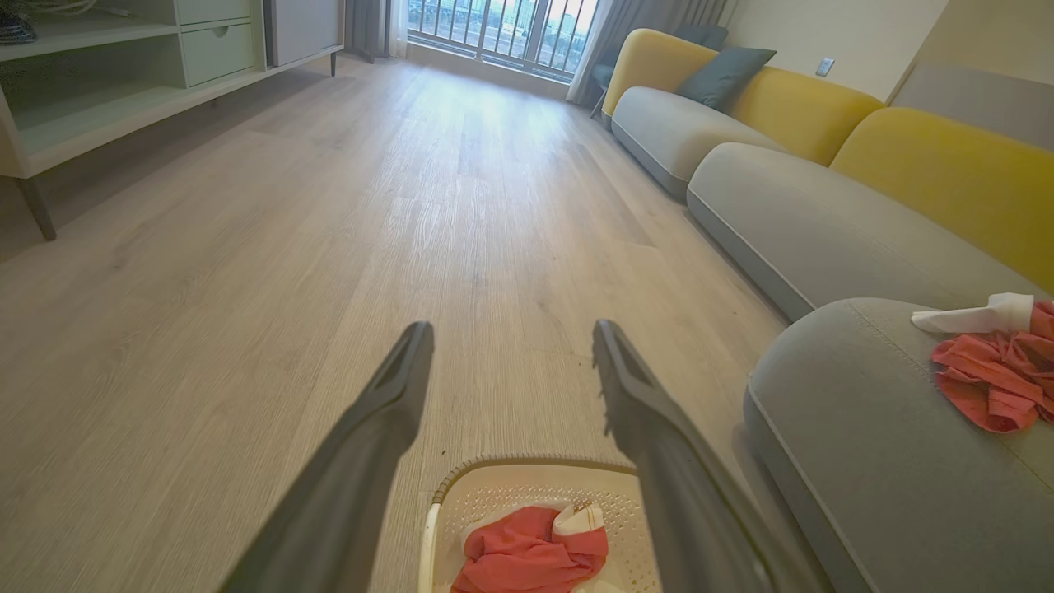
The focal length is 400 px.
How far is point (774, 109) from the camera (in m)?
2.15
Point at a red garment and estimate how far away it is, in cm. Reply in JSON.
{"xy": [521, 561], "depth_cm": 44.3}
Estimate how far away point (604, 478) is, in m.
0.49
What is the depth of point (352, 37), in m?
3.13
